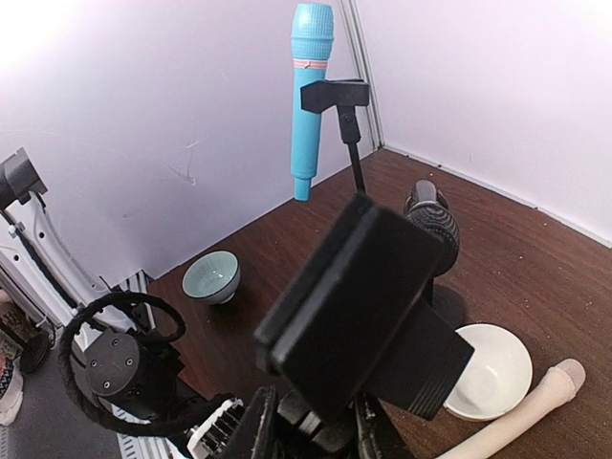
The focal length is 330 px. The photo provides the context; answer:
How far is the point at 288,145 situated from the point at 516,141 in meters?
0.52

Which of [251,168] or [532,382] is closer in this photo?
[532,382]

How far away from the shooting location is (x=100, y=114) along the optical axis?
526 mm

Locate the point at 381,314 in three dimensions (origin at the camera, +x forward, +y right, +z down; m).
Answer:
(0.068, 0.015, 0.019)

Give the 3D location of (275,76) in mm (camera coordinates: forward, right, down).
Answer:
(688, -80, -344)

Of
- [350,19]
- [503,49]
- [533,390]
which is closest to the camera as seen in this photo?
[533,390]

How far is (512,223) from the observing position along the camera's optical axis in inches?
20.67

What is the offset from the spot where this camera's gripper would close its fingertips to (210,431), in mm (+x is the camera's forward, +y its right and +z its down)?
(66, -60, 65)

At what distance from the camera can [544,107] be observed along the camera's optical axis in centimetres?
44.0

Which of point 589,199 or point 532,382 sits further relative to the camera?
point 589,199

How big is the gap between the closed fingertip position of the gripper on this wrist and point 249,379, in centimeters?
38.5

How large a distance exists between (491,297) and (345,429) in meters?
0.44

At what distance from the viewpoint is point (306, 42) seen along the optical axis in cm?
28.9

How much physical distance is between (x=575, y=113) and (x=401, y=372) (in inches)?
22.45

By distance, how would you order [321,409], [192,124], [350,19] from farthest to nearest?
[350,19] → [192,124] → [321,409]

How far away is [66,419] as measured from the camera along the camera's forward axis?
1.320ft

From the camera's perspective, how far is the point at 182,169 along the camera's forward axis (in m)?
0.67

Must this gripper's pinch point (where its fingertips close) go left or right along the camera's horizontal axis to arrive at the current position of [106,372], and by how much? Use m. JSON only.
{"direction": "left", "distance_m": 0.156}

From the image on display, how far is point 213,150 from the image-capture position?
68.8 centimetres

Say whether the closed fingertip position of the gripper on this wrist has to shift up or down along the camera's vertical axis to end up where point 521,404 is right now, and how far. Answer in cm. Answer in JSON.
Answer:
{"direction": "down", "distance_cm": 14.1}

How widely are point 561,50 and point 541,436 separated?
1.804 feet

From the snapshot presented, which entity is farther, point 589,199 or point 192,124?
point 192,124

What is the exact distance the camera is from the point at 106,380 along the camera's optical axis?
19.1 centimetres

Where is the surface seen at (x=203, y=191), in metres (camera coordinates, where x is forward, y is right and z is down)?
(0.714, -0.246, -0.081)

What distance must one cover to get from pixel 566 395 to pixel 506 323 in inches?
5.72

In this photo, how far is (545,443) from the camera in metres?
0.24

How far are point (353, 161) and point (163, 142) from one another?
1.446 feet
